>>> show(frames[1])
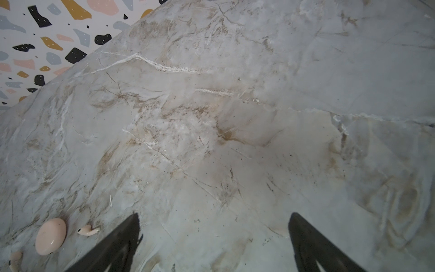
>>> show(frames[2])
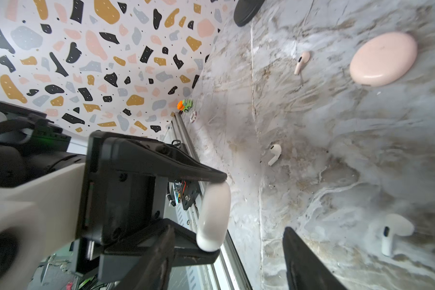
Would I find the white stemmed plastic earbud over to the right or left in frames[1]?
left
